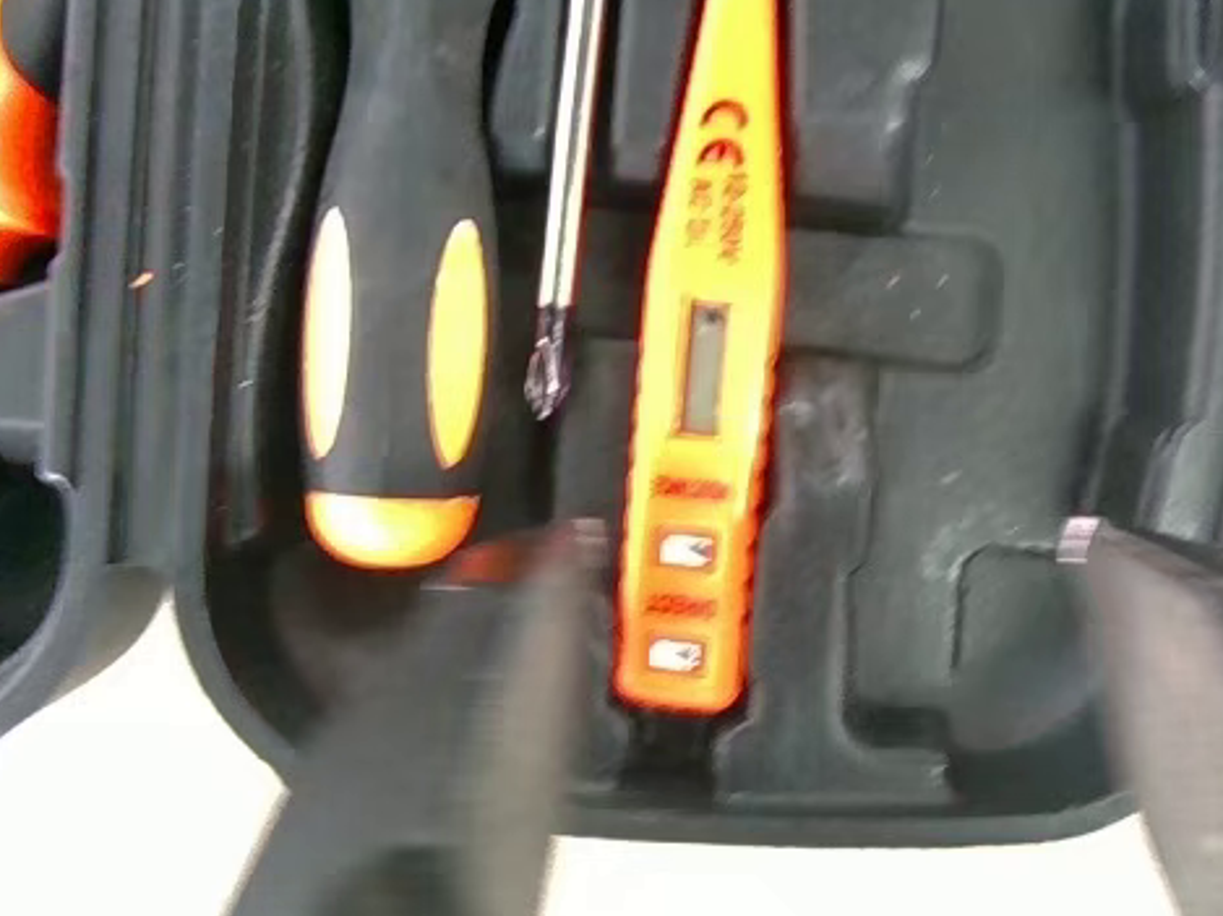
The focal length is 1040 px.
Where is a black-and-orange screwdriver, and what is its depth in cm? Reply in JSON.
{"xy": [397, 314], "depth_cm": 12.5}
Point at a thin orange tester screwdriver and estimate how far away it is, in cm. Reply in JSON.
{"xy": [694, 343], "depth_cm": 13.0}
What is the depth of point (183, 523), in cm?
12.3
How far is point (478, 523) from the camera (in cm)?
14.0
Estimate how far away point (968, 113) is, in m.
0.148
